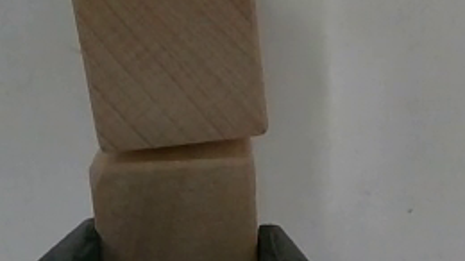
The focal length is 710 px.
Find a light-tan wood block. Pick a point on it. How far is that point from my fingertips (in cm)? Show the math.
Where the fingertips would meet: pixel (182, 236), depth ≈ 14.9 cm
Light-tan wood block: pixel (167, 27), depth ≈ 11.6 cm
Ahead = object depth - fingertip depth = 11.6 - 14.9 = -3.3 cm
Right of the fingertips ≈ -0.1 cm
Down from the fingertips ≈ -3.9 cm
Straight-line distance = sqrt(ahead^2 + right^2 + down^2) = sqrt((-3.3)^2 + (-0.1)^2 + (-3.9)^2) = 5.1 cm
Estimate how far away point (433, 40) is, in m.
0.190
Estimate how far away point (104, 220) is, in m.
0.130
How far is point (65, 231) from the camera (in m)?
0.211
